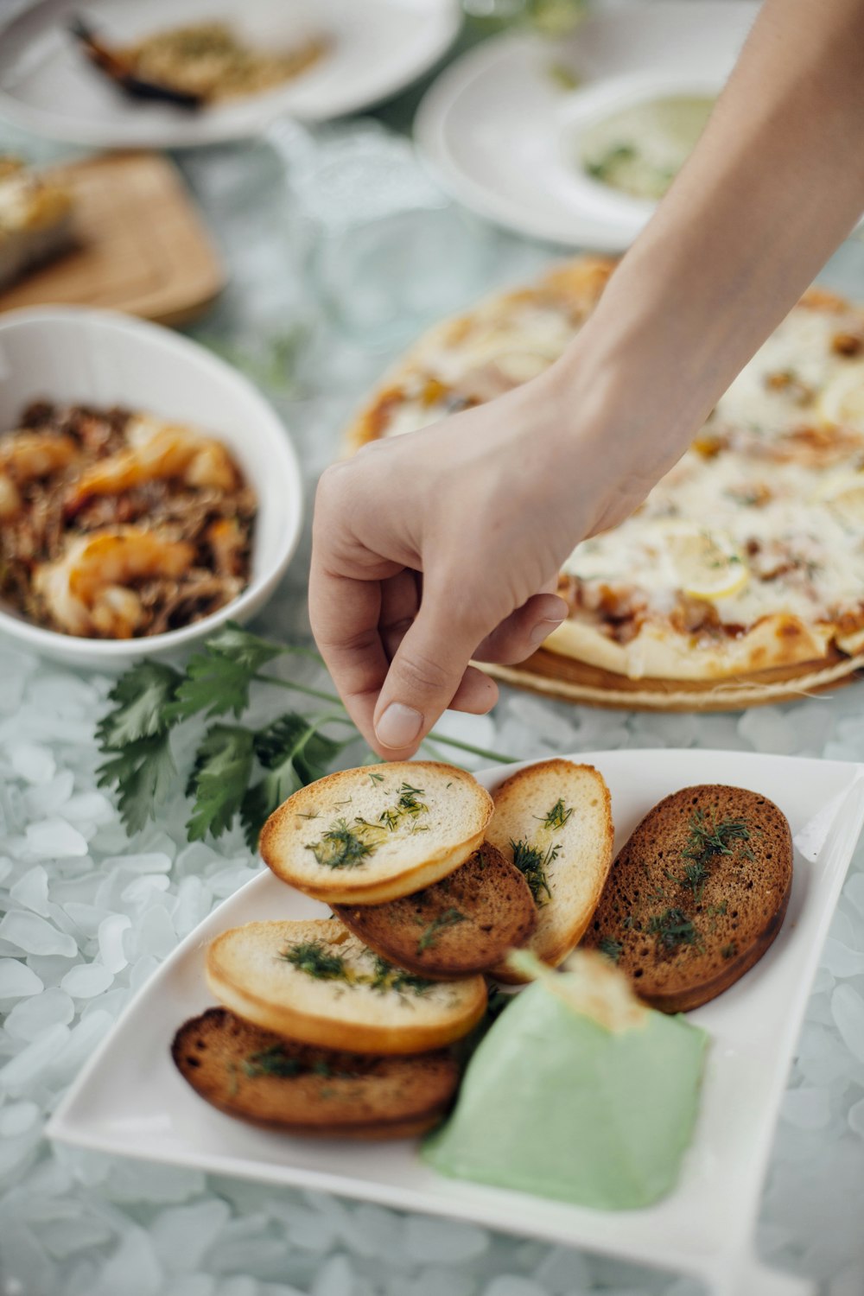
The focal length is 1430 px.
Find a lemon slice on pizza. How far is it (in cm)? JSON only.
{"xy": [705, 562], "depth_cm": 54.9}
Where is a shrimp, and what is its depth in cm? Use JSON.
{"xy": [157, 461], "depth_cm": 59.2}
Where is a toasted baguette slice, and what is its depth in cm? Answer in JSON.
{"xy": [311, 1081], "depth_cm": 40.2}
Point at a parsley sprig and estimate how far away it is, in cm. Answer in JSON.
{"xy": [225, 746], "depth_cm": 50.0}
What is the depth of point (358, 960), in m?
0.429
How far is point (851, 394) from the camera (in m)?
0.603
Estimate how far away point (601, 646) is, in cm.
52.9
